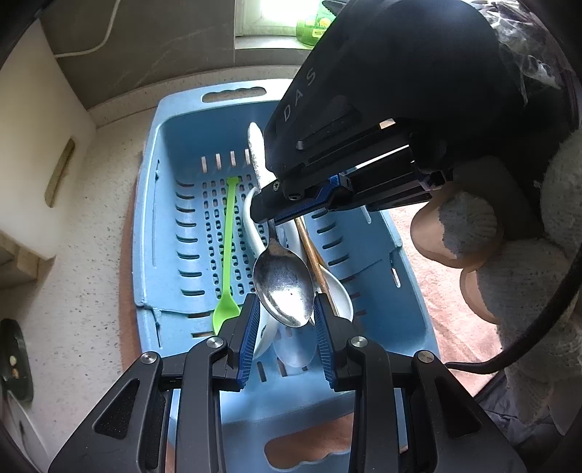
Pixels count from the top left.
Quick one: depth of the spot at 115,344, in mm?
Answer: Its depth is about 156 mm.
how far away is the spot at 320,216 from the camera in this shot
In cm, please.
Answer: The camera is 23.0 cm from the spot at 320,216.
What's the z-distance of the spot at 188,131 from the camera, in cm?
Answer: The spot at 188,131 sits about 20.1 cm away.
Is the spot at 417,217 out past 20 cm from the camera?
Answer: No
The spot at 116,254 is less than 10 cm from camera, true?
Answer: No
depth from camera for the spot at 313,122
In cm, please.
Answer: Somewhere near 6.1 cm.
